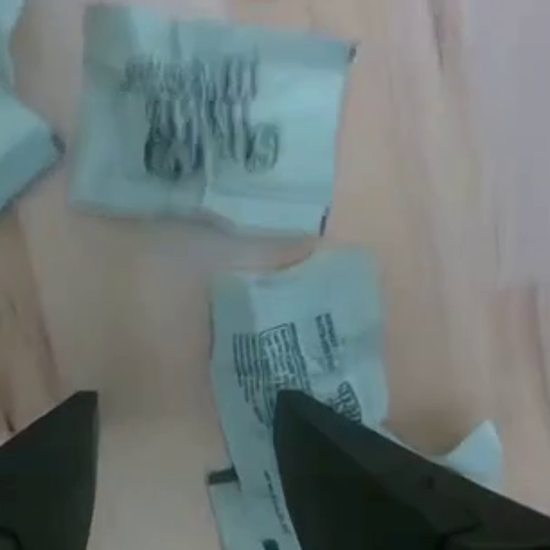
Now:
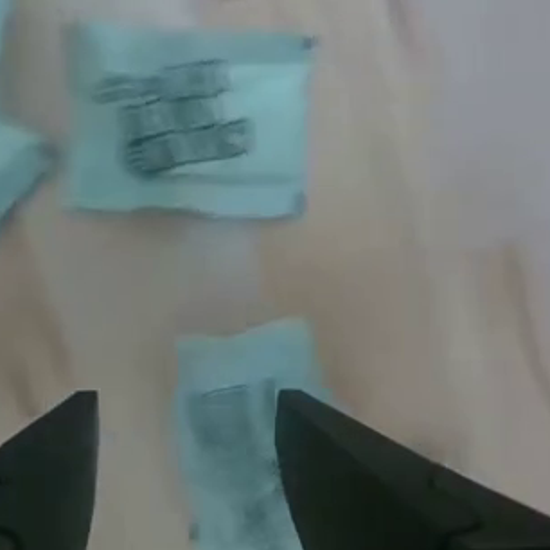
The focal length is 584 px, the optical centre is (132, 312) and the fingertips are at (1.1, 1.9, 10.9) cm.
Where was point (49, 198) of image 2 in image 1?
[54, 194]
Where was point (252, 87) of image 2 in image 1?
[288, 93]
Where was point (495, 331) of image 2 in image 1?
[510, 371]
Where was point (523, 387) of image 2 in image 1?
[534, 432]
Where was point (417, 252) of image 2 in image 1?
[440, 282]
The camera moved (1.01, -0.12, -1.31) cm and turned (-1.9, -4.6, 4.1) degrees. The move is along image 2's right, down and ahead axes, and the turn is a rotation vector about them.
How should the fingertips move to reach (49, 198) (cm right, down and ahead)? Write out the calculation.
Same point in image 1: (54, 194)
Lens distortion: small
Corrected for the turn = (54, 194) rotated by (1.9, 4.6, -4.1) degrees = (92, 179)
Shift in x = 92 - 49 = 43 px
Pixels from centre = 92 - 132 = -40 px
Depth = (focal length * move right - pixels from centre * move ahead) / shift = (584 * 1.01 - (-40) * (-1.31)) / 43 = (589.84 - 52.4) / 43 = 537.44 / 43 = 12.5 cm
Right of the camera = (x - centre x) * depth / focal length = (49 - 132) * 12.5 / 584 = -1.8 cm
Down from the camera = (y - centre y) * depth / focal length = (198 - 312) * 12.5 / 584 = -2.4 cm
Offset = (right, down, depth) - fingertips = (-1.8, -2.4, 12.5) - (1.1, 1.9, 10.9) = (-2.9, -4.3, 1.6) cm
Between the fingers? no
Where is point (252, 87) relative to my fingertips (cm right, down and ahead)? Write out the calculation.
Same point in image 1: (288, 93)
Lens distortion: small
Corrected for the turn = (288, 93) rotated by (1.9, 4.6, -4.1) degrees = (324, 52)
Shift in x = 324 - 252 = 72 px
Pixels from centre = 324 - 132 = 192 px
Depth = (focal length * move right - pixels from centre * move ahead) / shift = (584 * 1.01 - 192 * (-1.31)) / 72 = (589.84 - (-251.52)) / 72 = 841.36 / 72 = 11.7 cm
Right of the camera = (x - centre x) * depth / focal length = (252 - 132) * 11.7 / 584 = 2.4 cm
Down from the camera = (y - centre y) * depth / focal length = (87 - 312) * 11.7 / 584 = -4.5 cm
Offset = (right, down, depth) - fingertips = (2.4, -4.5, 11.7) - (1.1, 1.9, 10.9) = (1.3, -6.4, 0.8) cm
Between the fingers? no
